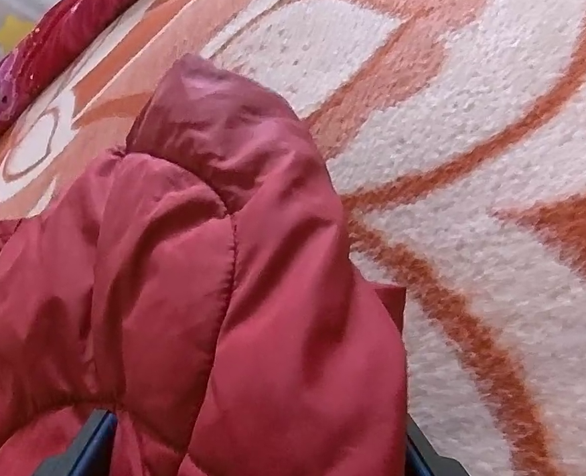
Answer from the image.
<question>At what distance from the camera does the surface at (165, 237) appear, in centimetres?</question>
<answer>Roughly 12.3 centimetres.</answer>
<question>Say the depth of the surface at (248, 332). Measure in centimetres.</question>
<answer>Roughly 9.9 centimetres.</answer>
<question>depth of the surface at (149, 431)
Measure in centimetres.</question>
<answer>Roughly 9.9 centimetres.</answer>
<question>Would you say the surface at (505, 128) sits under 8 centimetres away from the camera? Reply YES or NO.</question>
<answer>NO.</answer>
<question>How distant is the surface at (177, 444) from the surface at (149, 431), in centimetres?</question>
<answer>Roughly 1.0 centimetres.</answer>
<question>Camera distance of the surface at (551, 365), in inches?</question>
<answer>Roughly 4.9 inches.</answer>
